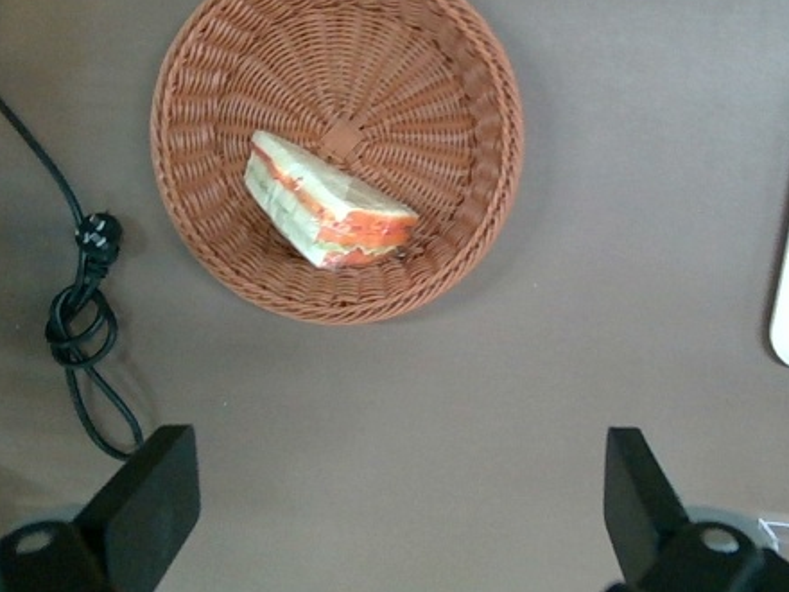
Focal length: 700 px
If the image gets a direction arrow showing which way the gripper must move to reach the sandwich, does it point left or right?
left

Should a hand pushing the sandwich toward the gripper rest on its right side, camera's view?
no

